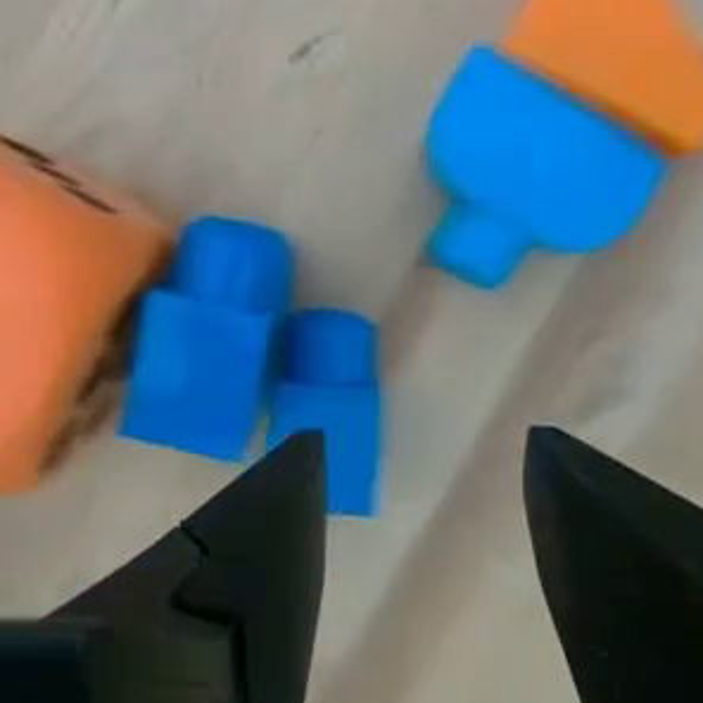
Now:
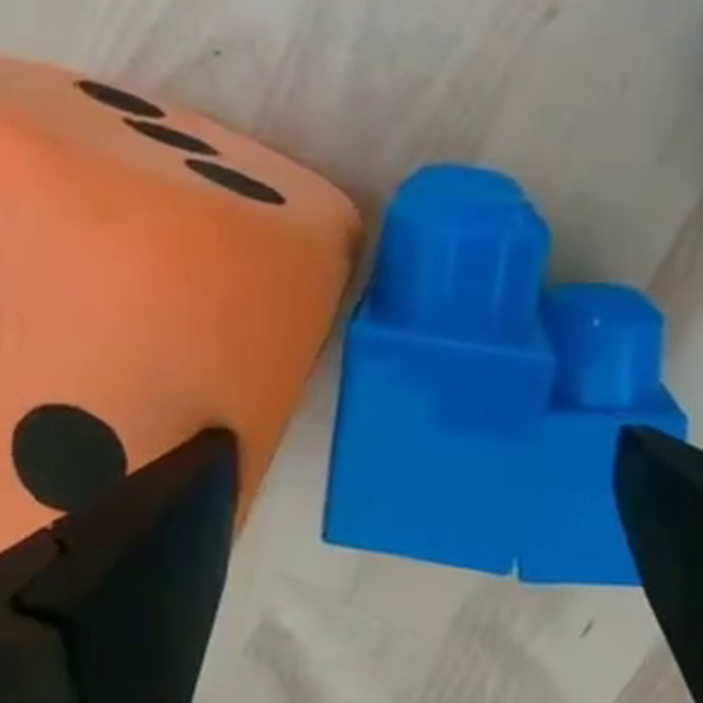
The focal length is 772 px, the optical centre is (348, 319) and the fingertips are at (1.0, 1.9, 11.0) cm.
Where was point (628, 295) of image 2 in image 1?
[357, 313]
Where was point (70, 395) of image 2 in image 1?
out of view
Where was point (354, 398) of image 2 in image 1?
[147, 337]
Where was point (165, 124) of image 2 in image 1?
[54, 168]
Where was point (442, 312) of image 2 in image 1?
[211, 292]
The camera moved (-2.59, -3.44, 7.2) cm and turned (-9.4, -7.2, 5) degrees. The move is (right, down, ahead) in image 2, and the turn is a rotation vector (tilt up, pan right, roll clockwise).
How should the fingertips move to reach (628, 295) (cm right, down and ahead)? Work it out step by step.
Match in image 1: (357, 313)
Lens distortion: small
Corrected for the turn = (357, 313) rotated by (9.4, 7.2, -5) degrees = (449, 179)
Shift in x = 449 - 628 = -179 px
Pixels from centre = 449 - 348 = 101 px
Depth = (focal length * move right - pixels from centre * move ahead) / shift = (772 * (-2.59) - 101 * 7.2) / (-179) = (-1999.48 - 727.2) / (-179) = -2726.68 / (-179) = 15.2 cm
Right of the camera = (x - centre x) * depth / focal length = (628 - 348) * 15.2 / 772 = 5.5 cm
Down from the camera = (y - centre y) * depth / focal length = (295 - 319) * 15.2 / 772 = -0.5 cm
From the fingertips = (right, down, depth) - fingertips = (5.5, -0.5, 15.2) - (1.0, 1.9, 11.0) = (4.5, -2.4, 4.2) cm
Between the fingers? no
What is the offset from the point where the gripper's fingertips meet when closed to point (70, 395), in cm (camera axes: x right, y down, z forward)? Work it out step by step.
Match in image 1: out of view, so can't triangulate
Depth by eye ≈ 10.5 cm
Right of the camera = (x - centre x) * depth / focal length = (70 - 348) * 10.5 / 772 = -3.8 cm
Down from the camera = (y - centre y) * depth / focal length = (395 - 319) * 10.5 / 772 = 1.0 cm
From the fingertips = (right, down, depth) - fingertips = (-3.8, 1.0, 10.5) - (1.0, 1.9, 11.0) = (-4.8, -0.9, -0.5) cm
Between the fingers? maybe
